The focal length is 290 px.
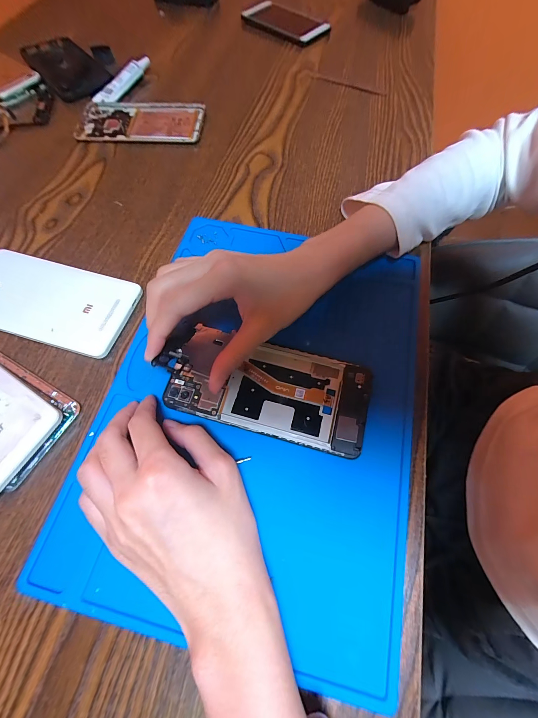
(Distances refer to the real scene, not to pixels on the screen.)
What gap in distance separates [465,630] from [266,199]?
0.508 metres

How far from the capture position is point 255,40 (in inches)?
19.30

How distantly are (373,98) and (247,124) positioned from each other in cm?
17.9

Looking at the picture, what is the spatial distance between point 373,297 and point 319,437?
0.443ft

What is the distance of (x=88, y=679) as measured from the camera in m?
0.163

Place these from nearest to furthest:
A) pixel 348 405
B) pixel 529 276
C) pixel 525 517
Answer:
pixel 348 405 → pixel 525 517 → pixel 529 276

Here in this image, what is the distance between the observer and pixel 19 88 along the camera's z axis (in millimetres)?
388

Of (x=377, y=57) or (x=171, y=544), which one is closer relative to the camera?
(x=171, y=544)

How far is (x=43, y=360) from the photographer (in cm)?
24.1

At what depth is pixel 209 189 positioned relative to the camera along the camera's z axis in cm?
32.2

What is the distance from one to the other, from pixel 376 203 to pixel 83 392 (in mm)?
289

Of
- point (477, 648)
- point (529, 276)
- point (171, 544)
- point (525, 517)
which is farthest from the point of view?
point (529, 276)

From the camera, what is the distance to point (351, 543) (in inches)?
7.46

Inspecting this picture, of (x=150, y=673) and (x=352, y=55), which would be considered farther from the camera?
(x=352, y=55)

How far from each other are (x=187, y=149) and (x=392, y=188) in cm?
25.2

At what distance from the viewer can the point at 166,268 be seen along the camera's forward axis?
0.205 m

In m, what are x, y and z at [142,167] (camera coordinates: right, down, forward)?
(-0.147, -0.222, 0.338)

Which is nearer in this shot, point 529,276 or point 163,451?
point 163,451

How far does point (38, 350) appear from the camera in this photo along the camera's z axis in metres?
0.245

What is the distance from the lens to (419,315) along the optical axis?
9.89 inches

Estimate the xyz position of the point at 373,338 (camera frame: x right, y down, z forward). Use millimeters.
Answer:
(87, -17, 242)

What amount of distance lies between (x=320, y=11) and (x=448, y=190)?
59.9 centimetres

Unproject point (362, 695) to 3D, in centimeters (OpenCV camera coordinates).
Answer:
(5.1, 18.2, 15.8)
